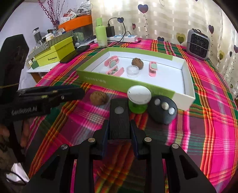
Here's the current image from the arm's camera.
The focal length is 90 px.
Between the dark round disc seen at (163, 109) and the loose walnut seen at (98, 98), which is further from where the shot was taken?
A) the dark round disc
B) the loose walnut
B
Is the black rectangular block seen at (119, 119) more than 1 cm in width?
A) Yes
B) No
A
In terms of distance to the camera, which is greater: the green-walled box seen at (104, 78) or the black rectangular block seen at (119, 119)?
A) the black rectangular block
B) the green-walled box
B
